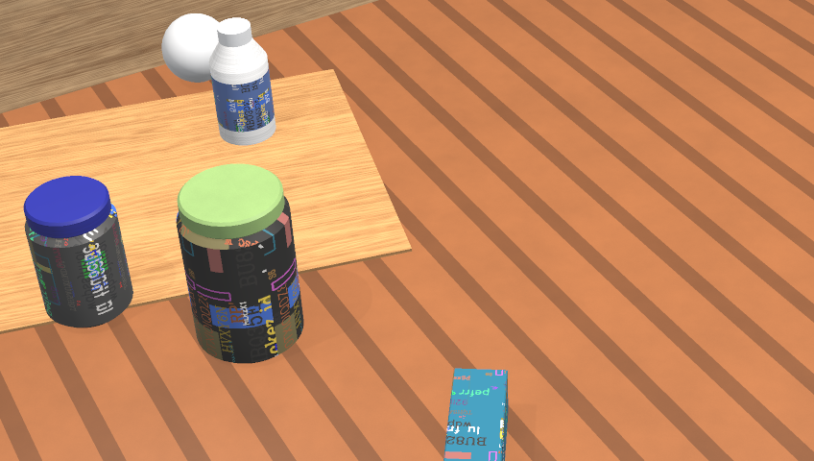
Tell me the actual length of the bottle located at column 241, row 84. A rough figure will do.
0.1m.
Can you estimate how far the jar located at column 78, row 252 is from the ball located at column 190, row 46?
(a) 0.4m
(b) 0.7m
a
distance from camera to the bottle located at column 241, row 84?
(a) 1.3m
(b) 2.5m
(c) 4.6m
a
